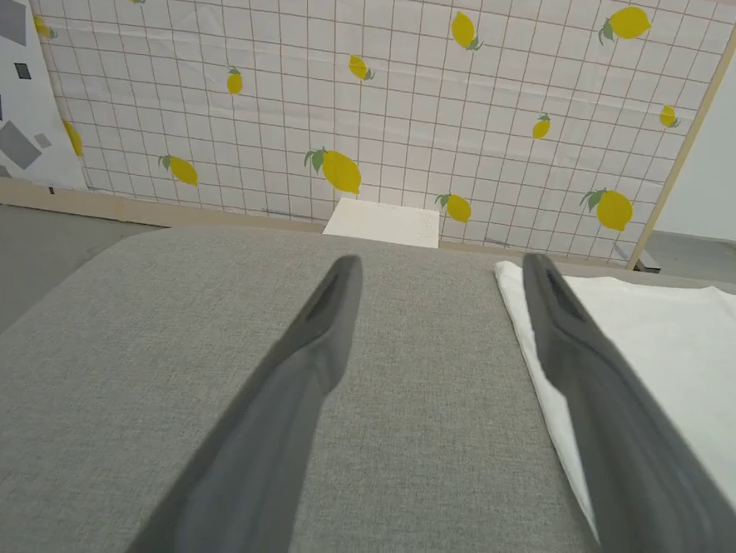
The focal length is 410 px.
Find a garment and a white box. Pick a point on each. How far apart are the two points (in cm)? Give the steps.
Garment: pixel (727, 371), depth ≈ 28.1 cm
White box: pixel (386, 222), depth ≈ 85.0 cm
Gap across the image ≈ 32.0 cm
Depth gap = 85.0 − 28.1 = 56.9 cm
Total distance = √(gap across the image² + depth gap²) = √(32.0² + 56.9²) = 65.3 cm
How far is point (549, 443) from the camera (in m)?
0.221
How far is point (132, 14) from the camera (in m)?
0.718
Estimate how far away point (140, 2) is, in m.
0.707
